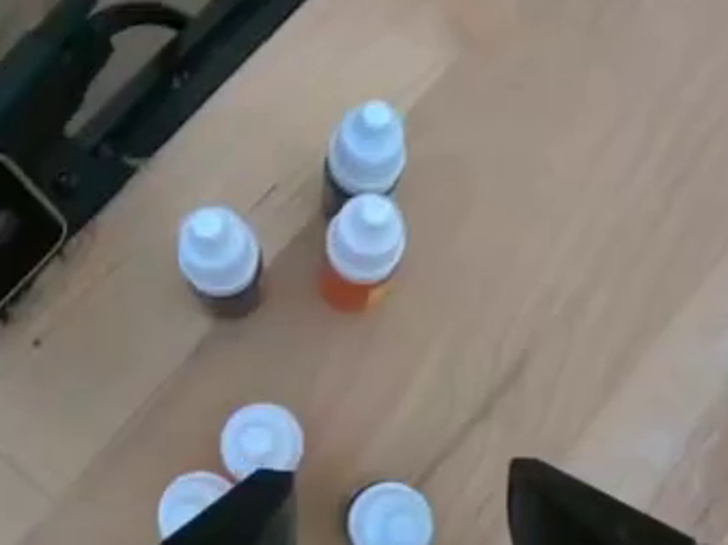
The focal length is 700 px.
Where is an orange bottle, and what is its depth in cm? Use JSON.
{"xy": [365, 242], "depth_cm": 14.8}
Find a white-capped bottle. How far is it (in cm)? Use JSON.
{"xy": [365, 164], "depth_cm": 15.2}
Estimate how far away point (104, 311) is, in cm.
18.3
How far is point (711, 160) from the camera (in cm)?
19.9
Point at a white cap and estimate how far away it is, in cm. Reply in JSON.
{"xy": [388, 513], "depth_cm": 13.9}
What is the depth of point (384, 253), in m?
0.150
